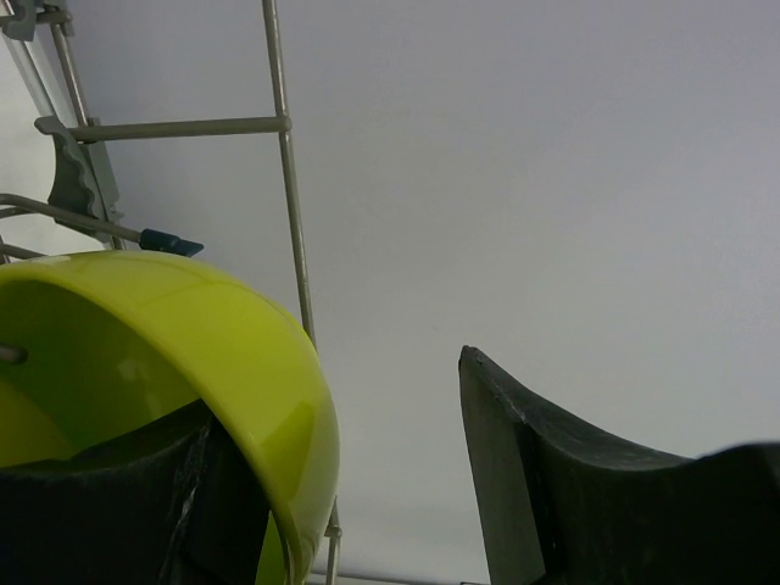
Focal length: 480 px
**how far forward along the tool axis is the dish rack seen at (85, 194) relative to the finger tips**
About 0.07 meters

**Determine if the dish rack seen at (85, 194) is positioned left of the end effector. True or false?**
True

